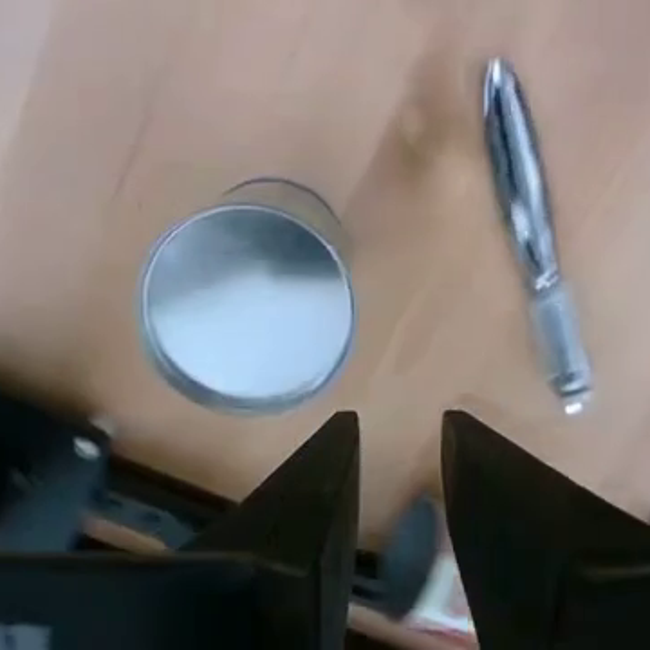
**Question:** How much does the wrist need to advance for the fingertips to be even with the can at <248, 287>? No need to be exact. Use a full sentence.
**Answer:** The remaining forward travel before the fingers are even with the can at <248, 287> is 0.08 metres.

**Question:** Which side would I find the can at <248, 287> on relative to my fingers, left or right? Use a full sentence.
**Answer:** With the gripper as reference, the can at <248, 287> sits to the left.

